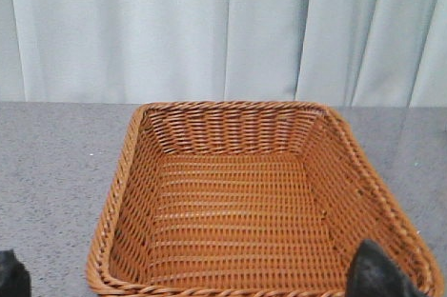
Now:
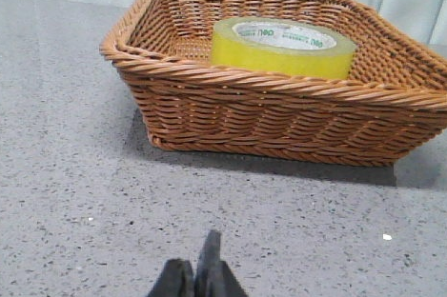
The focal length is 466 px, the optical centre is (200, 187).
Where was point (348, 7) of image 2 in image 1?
[322, 113]
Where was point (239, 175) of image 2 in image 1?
out of view
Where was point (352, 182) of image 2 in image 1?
out of view
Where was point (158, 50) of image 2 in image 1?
[144, 200]
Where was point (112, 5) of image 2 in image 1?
[102, 102]
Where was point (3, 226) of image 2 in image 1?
out of view
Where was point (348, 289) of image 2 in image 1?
out of view
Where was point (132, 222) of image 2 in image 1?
out of view
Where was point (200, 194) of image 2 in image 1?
out of view
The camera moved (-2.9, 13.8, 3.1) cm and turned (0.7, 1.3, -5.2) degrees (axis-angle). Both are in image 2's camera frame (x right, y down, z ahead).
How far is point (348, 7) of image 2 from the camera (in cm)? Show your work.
In image 1: (322, 113)
Lens distortion: small
With the camera's turn undone = (322, 113) rotated by (-0.7, -1.3, 5.2) degrees = (316, 130)
Parallax in y = 130 - 7 = 123 px
Pixels from centre = 130 - 187 = -57 px
Depth = (focal length × move down - pixels from centre × move ahead) / parallax = (466 × 13.8 - (-57) × 3.1) / 123 = (6430.8 - (-176.7)) / 123 = 6607.5 / 123 = 53.7 cm
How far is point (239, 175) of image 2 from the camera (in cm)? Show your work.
In image 1: out of view, so can't triangulate
Depth ≈ 29.9 cm
